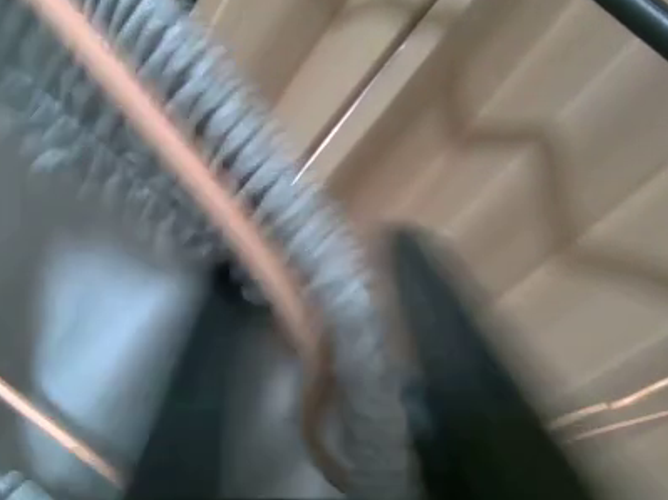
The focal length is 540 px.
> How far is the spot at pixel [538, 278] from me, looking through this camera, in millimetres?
619 mm
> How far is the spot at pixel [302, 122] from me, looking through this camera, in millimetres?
699 mm
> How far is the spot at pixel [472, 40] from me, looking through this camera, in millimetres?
578 mm
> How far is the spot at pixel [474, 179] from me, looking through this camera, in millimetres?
627 mm
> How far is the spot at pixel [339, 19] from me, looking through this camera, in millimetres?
633 mm
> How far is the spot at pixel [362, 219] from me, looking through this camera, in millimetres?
703 mm
